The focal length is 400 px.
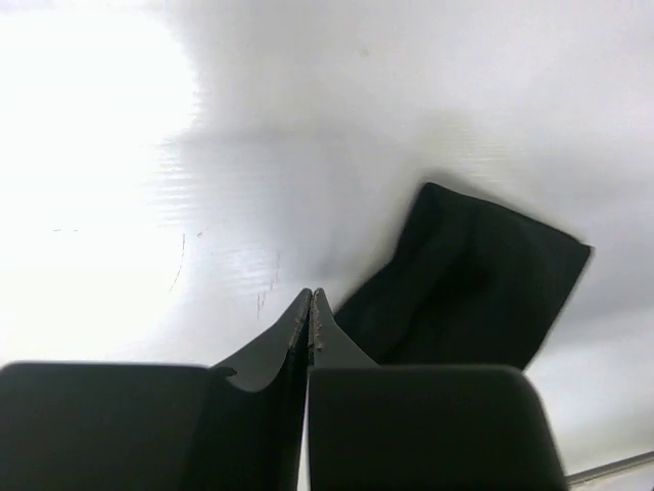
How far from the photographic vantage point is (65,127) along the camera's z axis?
0.180 meters

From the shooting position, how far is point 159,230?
0.210 m

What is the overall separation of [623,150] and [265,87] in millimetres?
239

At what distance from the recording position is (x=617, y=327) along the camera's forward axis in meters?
0.342

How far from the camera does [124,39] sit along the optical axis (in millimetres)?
171

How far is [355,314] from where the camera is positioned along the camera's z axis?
10.18 inches

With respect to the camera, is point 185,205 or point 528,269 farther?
point 528,269

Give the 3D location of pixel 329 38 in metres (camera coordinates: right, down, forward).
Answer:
(0.001, -0.101, 0.192)

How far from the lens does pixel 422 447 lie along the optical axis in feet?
0.098

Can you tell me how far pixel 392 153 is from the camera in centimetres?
22.5

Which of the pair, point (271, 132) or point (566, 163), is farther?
point (566, 163)

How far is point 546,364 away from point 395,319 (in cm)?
16.9

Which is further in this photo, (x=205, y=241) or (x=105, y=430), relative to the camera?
(x=205, y=241)

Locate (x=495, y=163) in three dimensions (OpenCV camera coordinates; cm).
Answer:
(10.2, -5.2, 24.4)

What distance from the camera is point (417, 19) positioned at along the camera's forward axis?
7.79 inches

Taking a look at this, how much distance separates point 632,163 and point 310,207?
8.85 inches

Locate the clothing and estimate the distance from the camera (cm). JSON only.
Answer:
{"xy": [472, 292], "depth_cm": 26.5}

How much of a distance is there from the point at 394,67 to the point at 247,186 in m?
0.098
